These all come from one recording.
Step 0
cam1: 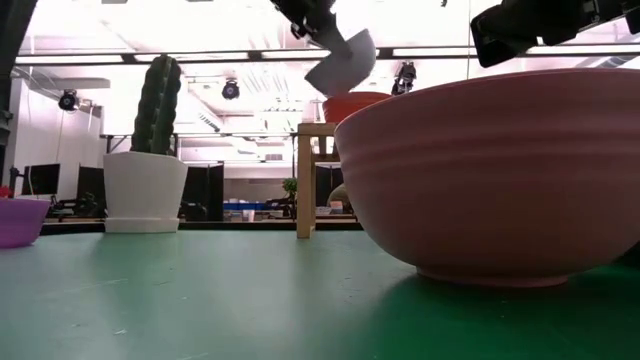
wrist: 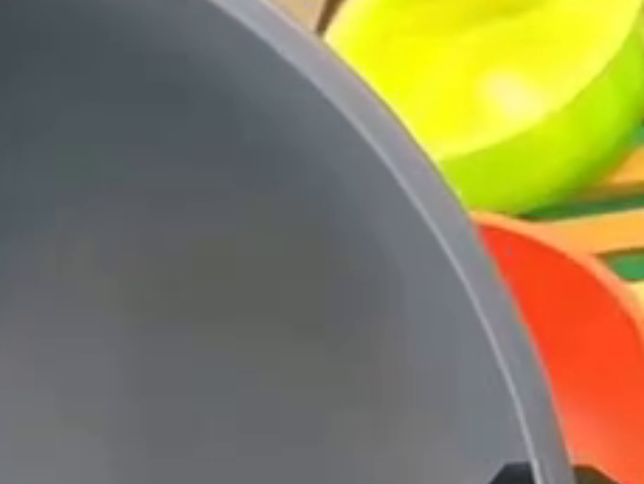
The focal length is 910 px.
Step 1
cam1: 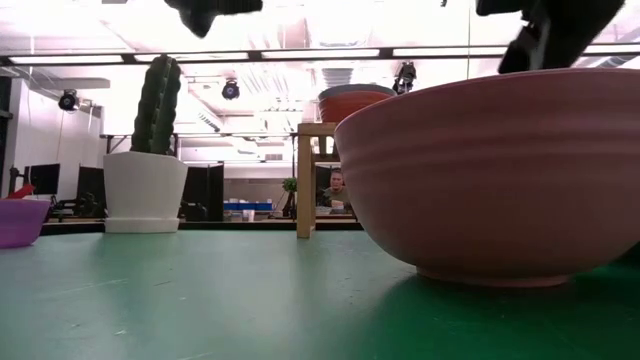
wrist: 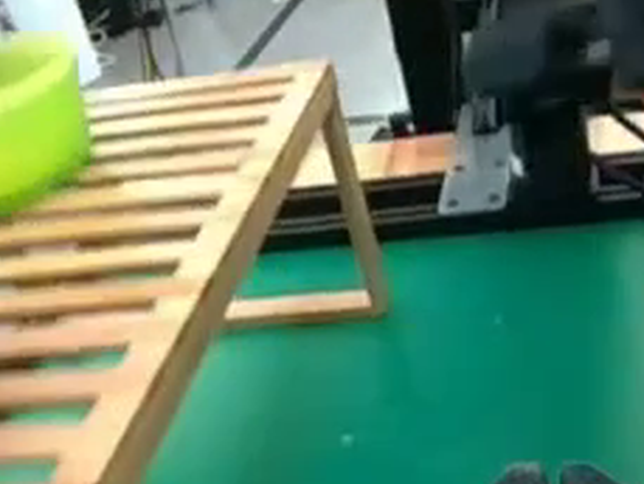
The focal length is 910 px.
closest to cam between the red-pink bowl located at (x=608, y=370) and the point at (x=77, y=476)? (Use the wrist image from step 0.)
the point at (x=77, y=476)
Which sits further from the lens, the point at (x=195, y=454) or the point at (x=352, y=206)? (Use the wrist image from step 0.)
the point at (x=195, y=454)
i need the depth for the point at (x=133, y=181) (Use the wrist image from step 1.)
452 mm
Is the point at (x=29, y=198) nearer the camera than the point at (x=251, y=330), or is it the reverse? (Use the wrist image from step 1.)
the point at (x=29, y=198)
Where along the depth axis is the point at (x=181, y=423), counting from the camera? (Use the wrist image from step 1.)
559 mm
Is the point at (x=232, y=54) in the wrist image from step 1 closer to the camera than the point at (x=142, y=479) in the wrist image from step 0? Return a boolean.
false
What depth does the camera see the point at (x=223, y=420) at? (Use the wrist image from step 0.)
136 mm
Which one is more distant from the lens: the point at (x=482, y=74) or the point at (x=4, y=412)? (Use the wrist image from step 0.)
the point at (x=482, y=74)
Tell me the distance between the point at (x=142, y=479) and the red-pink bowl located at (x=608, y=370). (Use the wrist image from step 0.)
105 mm
